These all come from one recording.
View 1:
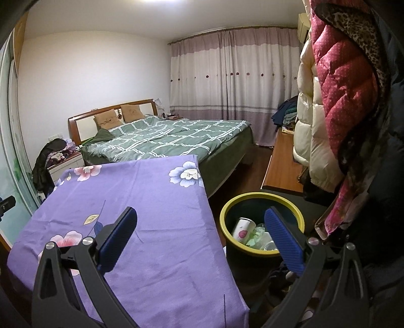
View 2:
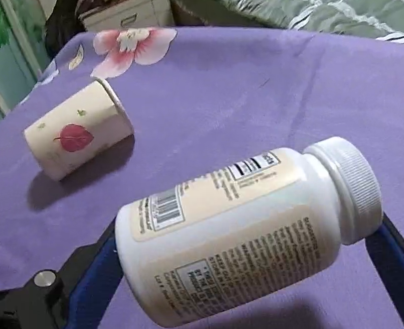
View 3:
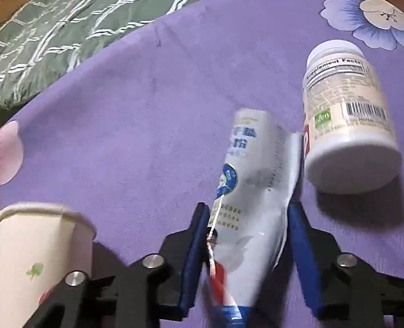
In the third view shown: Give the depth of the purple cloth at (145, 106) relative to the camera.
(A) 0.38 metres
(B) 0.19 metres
(B) 0.19 metres
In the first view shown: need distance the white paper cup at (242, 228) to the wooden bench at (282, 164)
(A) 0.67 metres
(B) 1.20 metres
(A) 0.67 metres
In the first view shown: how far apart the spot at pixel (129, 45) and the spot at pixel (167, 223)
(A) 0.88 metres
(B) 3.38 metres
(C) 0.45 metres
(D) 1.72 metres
(B) 3.38 metres
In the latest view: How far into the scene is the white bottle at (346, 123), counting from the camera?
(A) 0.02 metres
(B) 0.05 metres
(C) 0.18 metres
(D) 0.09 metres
(D) 0.09 metres
